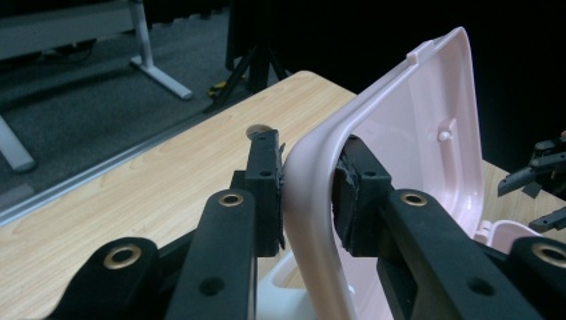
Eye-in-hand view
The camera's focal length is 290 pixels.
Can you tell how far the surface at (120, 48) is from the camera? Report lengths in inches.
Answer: around 73.0 inches
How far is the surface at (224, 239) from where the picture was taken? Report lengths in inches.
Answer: around 2.4 inches
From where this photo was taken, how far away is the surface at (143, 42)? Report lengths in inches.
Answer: around 60.7 inches
